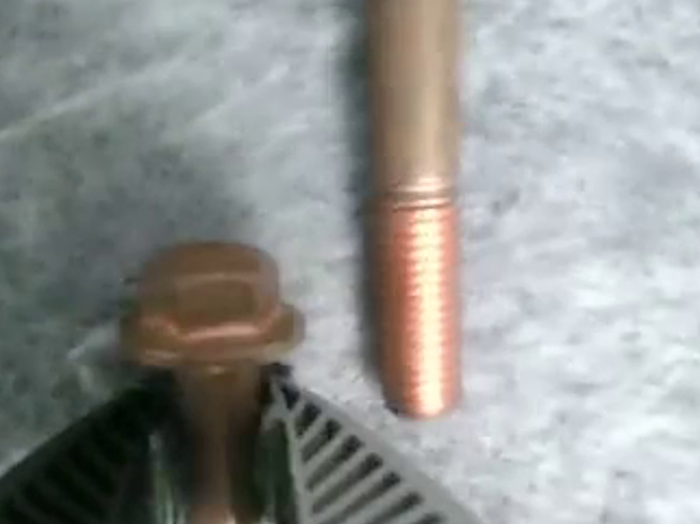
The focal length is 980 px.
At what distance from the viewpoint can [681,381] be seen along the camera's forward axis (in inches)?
4.98

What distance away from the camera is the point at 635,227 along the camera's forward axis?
121 mm

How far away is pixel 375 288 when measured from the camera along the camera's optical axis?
0.372ft

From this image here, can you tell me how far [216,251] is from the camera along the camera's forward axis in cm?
10.3

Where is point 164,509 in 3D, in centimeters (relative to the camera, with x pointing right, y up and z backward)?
(-2.1, -2.9, -11.2)

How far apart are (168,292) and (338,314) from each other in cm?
2.1

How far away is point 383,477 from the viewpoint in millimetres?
101

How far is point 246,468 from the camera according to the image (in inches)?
4.34

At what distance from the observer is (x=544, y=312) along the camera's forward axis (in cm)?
12.0

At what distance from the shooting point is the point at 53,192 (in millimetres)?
101

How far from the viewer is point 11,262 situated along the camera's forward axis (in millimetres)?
101

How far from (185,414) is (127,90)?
0.04 metres

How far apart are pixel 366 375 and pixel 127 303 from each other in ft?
0.10

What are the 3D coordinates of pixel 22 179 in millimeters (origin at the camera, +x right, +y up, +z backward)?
(-34, 9, -100)

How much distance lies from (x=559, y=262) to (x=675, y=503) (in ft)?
0.12

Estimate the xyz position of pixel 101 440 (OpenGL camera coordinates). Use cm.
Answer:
(-2.7, -1.9, -10.4)

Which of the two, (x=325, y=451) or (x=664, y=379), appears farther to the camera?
(x=664, y=379)

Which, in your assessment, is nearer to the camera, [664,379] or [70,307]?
[70,307]

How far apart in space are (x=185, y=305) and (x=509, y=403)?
0.141 feet

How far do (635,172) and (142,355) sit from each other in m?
0.06
